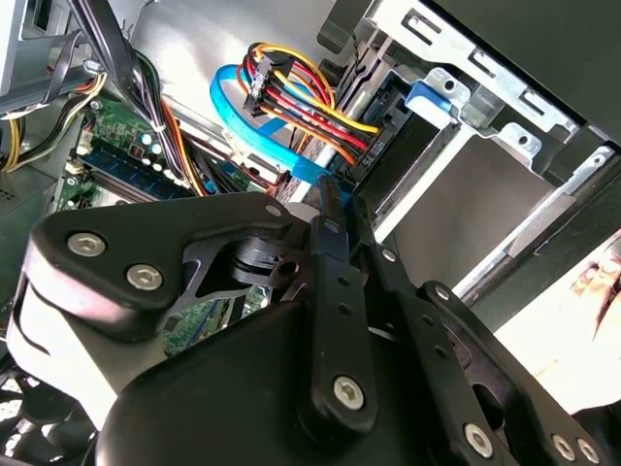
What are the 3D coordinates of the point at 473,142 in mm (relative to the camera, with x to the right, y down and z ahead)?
(109, -58, 252)

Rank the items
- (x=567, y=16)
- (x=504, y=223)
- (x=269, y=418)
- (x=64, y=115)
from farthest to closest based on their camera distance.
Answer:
(x=64, y=115) → (x=504, y=223) → (x=567, y=16) → (x=269, y=418)

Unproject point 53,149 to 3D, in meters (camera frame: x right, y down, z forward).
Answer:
(-0.209, -0.066, 0.311)

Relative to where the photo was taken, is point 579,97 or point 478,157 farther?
point 478,157

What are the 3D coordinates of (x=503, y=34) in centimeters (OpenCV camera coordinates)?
(5.6, -5.7, 11.1)

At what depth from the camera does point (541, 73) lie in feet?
0.379

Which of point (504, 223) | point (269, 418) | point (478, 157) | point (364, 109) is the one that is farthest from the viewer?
point (478, 157)

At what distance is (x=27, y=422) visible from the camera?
297mm

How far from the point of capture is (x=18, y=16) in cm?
12.7

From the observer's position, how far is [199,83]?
289mm

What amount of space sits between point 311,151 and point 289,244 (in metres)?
0.096

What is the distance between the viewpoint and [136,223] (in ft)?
0.273

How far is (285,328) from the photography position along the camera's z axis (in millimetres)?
83

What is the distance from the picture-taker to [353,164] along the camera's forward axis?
0.500 ft

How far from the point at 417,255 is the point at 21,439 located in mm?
327

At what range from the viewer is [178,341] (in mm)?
403

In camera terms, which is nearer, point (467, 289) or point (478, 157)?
point (467, 289)

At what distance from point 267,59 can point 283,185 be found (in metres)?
0.095

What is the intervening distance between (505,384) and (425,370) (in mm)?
33

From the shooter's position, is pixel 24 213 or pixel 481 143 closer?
pixel 481 143

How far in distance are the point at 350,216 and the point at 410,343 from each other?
0.067 m

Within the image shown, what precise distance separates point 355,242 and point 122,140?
241mm

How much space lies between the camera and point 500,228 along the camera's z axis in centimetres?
18.1
